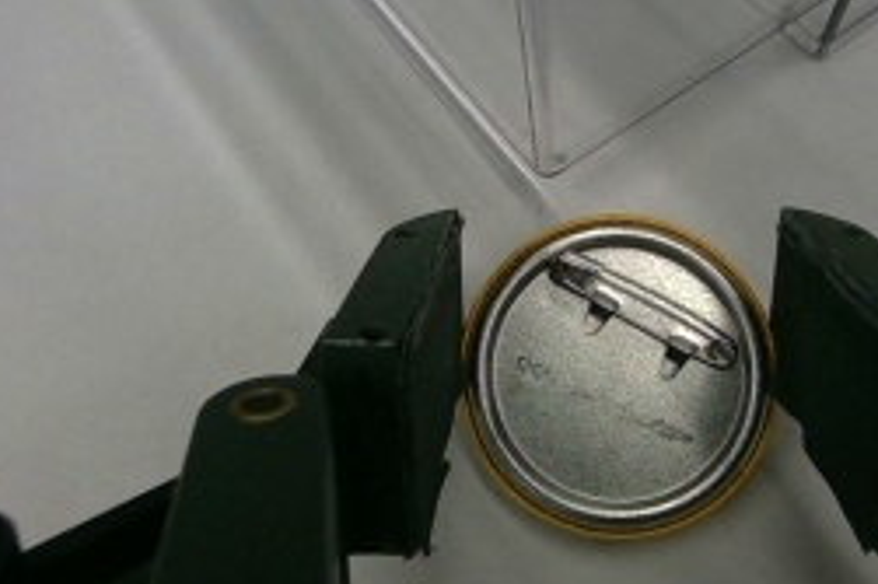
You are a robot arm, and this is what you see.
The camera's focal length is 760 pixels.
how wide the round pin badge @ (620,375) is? 3.7 centimetres
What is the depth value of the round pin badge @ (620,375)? 9.4 centimetres
